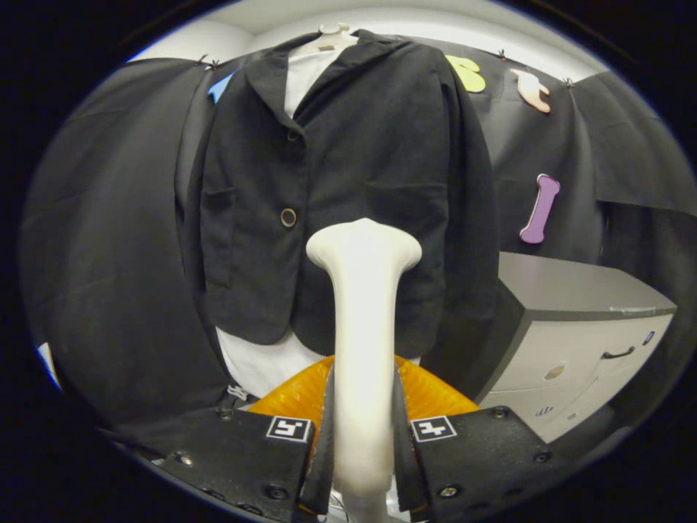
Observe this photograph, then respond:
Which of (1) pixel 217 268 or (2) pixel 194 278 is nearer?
(1) pixel 217 268

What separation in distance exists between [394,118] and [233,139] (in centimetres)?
22.2

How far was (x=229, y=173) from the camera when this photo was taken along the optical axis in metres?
0.270

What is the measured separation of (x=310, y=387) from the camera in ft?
0.327

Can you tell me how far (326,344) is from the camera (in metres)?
0.265

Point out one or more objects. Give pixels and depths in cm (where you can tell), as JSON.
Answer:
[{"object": "black jacket", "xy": [332, 197], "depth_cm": 25.6}, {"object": "garment steamer", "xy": [364, 319], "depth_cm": 12.5}, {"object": "grey drawer cabinet", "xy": [579, 348]}, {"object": "white shirt", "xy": [258, 367], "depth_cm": 29.6}]

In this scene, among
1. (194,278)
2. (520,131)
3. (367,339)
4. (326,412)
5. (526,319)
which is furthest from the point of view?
(520,131)

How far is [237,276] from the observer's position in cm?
28.1

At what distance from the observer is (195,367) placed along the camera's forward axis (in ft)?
2.678

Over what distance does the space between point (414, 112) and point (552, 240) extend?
2.621ft

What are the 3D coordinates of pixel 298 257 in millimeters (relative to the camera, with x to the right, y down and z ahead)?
(-57, -5, 263)

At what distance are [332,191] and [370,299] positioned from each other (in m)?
0.172

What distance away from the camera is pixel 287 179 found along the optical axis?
259 mm

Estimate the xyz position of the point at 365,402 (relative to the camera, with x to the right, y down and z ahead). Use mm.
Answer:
(7, 78, 94)

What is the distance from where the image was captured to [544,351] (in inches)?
7.49

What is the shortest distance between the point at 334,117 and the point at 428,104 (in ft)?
0.409

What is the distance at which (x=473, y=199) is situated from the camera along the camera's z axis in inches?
9.59

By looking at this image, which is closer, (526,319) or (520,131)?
(526,319)
